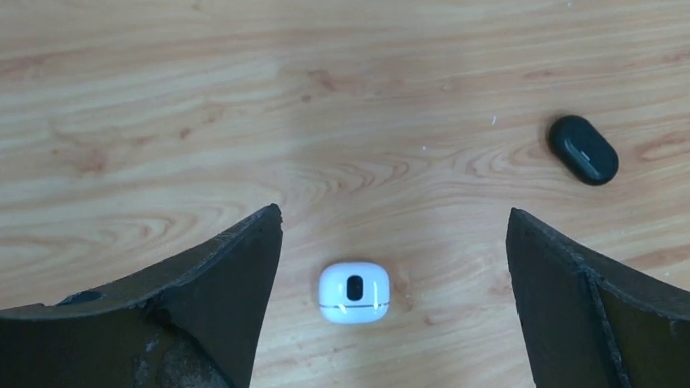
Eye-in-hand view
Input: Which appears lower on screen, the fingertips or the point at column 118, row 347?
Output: the point at column 118, row 347
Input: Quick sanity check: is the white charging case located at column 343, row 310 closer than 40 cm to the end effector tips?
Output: yes
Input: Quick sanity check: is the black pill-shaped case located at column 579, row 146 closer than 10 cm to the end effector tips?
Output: no
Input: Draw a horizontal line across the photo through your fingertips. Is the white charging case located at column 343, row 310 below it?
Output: yes
